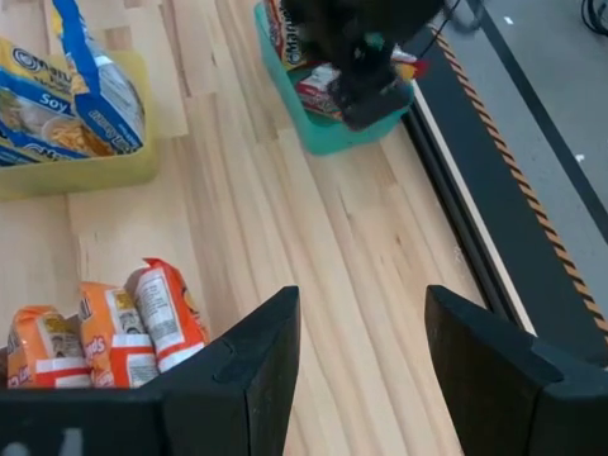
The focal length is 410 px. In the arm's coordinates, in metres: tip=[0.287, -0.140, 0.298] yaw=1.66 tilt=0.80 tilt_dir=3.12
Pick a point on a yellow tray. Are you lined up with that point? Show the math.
Yellow tray: pixel (60, 170)
Spot straight below the gripper: (304, 386)
Gap right in the image ≈ -0.236 m
Gap up in the image ≈ 0.180 m
Image right, in the arm's axes = (cos(yaw), sin(yaw)) = (cos(1.66), sin(1.66)) = (-0.089, 0.996)
Image up, in the arm's axes = (-sin(yaw), cos(yaw)) = (-0.996, -0.089)
Move = gap right * image right + gap up * image up = -0.236 * (-0.089, 0.996) + 0.180 * (-0.996, -0.089) = (-0.158, -0.251) m
Target = tip + move = (0.287, -0.140) + (-0.158, -0.251) = (0.129, -0.391) m
Length of the move = sqrt((-0.158)^2 + (-0.251)^2) = 0.297 m
Lined up (within 0.02 m)? 0.297 >= 0.02, so no
